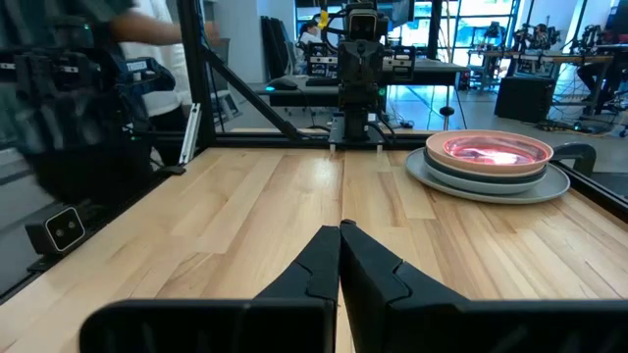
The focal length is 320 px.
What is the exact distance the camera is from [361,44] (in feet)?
1.826

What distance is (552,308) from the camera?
35 millimetres

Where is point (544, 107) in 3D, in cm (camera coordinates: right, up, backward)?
(305.3, 92.9, -413.0)

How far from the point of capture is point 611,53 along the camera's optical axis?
3891 millimetres

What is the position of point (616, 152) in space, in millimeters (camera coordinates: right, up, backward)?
(3206, 267, -3305)

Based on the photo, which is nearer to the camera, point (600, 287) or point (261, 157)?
point (600, 287)

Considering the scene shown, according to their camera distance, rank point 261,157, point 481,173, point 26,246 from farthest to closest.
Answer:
point 261,157, point 481,173, point 26,246

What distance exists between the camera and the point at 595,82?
4098 mm

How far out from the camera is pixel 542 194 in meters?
0.497

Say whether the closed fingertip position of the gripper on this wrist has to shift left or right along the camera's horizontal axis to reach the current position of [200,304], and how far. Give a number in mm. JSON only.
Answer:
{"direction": "left", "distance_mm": 23}

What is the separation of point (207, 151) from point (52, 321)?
534mm

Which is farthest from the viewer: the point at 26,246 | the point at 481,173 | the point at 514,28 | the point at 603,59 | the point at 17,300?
the point at 514,28

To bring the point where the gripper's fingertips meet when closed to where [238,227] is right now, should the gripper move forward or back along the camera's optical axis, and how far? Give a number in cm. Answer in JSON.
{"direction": "forward", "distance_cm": 34.0}

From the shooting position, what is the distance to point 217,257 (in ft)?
1.269

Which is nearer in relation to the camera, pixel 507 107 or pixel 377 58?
pixel 377 58

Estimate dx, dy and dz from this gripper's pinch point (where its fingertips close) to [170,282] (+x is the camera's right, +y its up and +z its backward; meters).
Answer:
(-0.166, -0.096, -0.236)

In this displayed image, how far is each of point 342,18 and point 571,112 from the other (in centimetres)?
520.6

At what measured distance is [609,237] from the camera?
1.361ft

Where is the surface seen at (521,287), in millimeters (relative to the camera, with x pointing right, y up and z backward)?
(223, -117, -334)

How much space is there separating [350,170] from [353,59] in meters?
0.216

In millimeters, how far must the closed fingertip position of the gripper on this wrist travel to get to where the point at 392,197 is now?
440

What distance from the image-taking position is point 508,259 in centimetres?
37.6

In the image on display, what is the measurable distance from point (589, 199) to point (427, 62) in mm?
982

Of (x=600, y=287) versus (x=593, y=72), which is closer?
(x=600, y=287)

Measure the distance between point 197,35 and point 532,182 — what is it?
706mm

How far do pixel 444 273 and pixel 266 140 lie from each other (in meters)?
0.557

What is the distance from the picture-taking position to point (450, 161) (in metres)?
0.515
